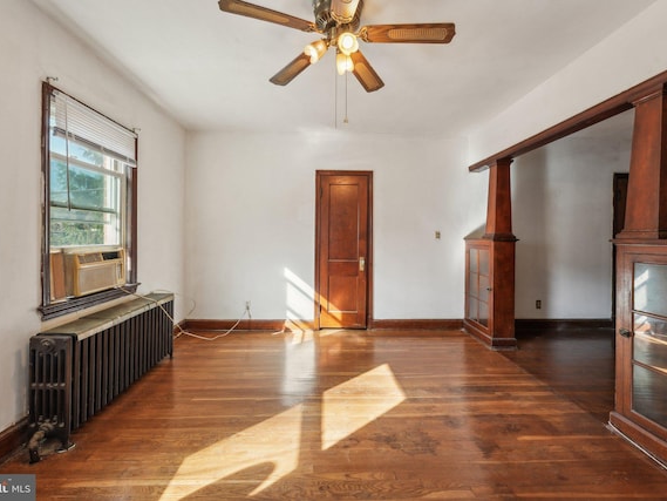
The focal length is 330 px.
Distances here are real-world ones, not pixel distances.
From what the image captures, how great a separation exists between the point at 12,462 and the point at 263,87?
3267 millimetres

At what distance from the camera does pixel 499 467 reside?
1.88 metres

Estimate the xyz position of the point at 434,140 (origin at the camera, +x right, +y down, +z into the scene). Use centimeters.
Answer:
(143, -157, 469)

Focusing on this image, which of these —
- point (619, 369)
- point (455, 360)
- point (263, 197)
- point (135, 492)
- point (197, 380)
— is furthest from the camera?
point (263, 197)

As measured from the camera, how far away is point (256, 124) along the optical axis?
4.21 metres

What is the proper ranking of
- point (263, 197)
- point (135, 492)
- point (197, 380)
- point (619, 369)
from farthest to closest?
1. point (263, 197)
2. point (197, 380)
3. point (619, 369)
4. point (135, 492)

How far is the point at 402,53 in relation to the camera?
2536 mm

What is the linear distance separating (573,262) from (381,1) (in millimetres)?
4381

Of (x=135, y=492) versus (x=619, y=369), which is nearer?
(x=135, y=492)

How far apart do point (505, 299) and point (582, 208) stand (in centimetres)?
202

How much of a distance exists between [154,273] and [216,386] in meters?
1.57

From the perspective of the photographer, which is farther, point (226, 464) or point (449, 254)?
point (449, 254)

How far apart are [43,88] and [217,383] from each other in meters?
2.52

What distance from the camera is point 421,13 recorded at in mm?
2120

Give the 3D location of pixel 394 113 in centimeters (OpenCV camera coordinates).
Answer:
(70, -158, 378)

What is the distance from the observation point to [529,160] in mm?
4622

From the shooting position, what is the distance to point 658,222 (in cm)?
195

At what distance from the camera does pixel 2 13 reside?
183cm

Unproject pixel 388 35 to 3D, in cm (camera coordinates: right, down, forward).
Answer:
(32, -125, 191)

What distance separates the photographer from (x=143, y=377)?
2.99m

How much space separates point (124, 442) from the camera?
204 centimetres

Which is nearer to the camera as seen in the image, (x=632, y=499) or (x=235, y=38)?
(x=632, y=499)

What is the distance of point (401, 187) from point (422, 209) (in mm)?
438
